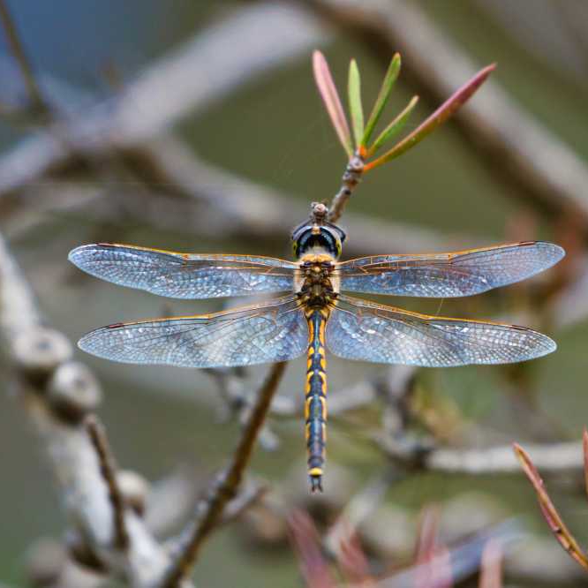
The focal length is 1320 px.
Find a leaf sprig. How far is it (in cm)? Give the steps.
Location: (369, 125)
Endpoints: (328, 111), (471, 95)
Apparent size = √((471 - 328)² + (111 - 95)²) = 144 px
Actual size ≈ 1.9 cm
Distance = focal length · actual size / apparent size = 1320 · 1.9 / 144 = 17.4 cm
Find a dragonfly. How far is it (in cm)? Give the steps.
Location: (316, 309)
Endpoints: (79, 341), (553, 341)
Apparent size = 553 - 79 = 474 px
Actual size ≈ 7.8 cm
Distance = focal length · actual size / apparent size = 1320 · 7.8 / 474 = 21.7 cm
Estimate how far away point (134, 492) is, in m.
0.20
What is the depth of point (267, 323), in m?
0.22
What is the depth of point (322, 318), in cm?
22.1
